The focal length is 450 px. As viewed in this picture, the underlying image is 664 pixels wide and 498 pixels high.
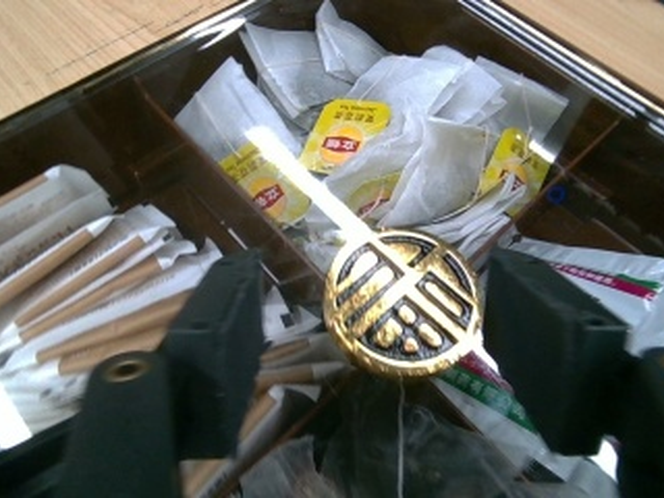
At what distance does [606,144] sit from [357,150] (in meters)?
0.096

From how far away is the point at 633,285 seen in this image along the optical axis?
13.8cm

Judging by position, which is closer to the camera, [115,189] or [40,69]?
[115,189]

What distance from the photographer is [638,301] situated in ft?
0.439

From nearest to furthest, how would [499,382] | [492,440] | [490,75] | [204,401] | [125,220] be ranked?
[204,401] < [492,440] < [499,382] < [125,220] < [490,75]

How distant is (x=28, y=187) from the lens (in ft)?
0.458

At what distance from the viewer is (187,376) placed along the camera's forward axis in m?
0.070

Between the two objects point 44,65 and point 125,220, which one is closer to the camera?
point 125,220

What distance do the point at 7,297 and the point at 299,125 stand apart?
113mm

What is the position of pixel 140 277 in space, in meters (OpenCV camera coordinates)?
(-0.060, 0.009, 0.142)

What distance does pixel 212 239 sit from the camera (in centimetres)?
17.8

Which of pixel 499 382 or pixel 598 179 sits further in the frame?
pixel 598 179

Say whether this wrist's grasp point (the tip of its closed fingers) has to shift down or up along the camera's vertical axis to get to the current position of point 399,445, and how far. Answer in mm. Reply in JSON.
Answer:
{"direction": "down", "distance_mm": 39}

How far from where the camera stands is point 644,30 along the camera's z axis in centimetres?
26.8

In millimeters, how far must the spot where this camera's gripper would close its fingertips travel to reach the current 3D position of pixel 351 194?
39

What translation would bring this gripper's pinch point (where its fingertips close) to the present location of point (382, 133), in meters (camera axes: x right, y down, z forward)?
(0.007, -0.044, 0.036)

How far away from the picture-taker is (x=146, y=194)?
191 millimetres

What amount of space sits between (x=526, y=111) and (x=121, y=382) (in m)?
0.172

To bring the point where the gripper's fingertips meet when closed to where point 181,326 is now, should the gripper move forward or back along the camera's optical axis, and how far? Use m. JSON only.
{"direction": "back", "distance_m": 0.041}

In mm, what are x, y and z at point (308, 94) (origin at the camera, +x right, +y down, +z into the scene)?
(-9, -59, 172)

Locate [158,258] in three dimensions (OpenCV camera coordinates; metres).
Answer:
(-0.056, 0.003, 0.146)

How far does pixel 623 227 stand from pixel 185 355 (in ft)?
0.611

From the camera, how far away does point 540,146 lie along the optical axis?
182 mm

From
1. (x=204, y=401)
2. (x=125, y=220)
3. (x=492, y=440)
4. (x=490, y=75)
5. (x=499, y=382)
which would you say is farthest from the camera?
(x=490, y=75)

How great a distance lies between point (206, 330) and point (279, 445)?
0.168 ft

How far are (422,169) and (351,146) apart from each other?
2.6cm

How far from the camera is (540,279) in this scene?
80 mm
